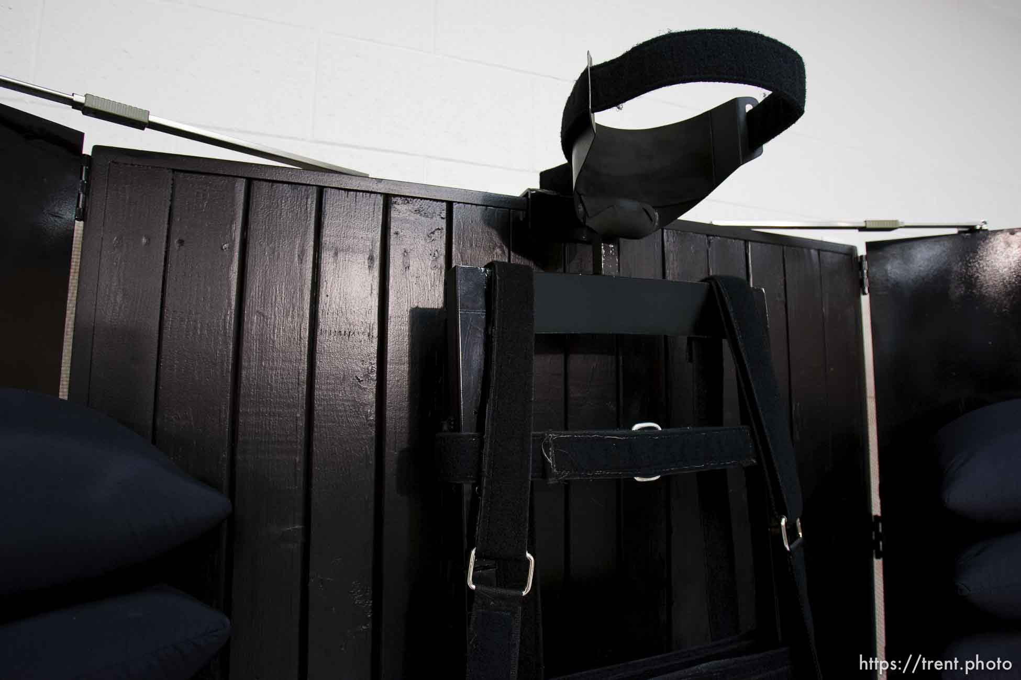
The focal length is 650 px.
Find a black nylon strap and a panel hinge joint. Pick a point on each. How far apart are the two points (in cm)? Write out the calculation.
Black nylon strap: at (608, 452), depth ~ 70.2 cm
Panel hinge joint: at (82, 189), depth ~ 75.7 cm
Offset in the image plane ~ 67.5 cm
Depth offset = 75.7 - 70.2 = 5.5 cm
Total distance = sqrt(offset in the image plane**2 + depth offset**2) = sqrt(67.5**2 + 5.5**2) = 67.7 cm
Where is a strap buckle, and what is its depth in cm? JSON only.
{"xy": [526, 583], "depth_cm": 66.3}
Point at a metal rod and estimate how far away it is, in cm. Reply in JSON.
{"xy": [855, 225], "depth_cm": 119.1}
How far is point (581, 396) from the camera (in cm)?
92.2
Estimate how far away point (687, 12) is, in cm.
141.5
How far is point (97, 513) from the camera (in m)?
0.595
